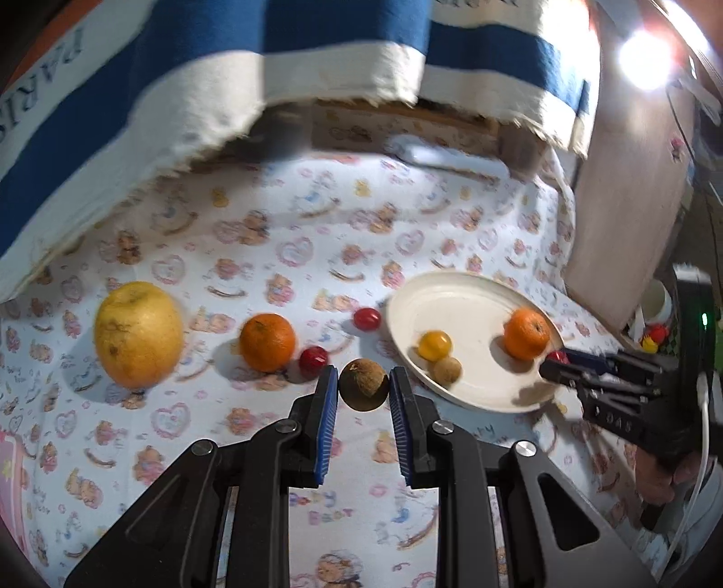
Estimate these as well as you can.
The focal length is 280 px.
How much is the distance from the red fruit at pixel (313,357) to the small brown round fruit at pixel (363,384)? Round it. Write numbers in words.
eleven centimetres
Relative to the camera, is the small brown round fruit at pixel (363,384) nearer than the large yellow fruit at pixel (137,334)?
yes
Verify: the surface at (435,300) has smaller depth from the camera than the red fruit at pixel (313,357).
no
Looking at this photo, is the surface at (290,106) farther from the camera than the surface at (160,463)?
yes
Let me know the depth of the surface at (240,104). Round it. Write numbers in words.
eleven centimetres
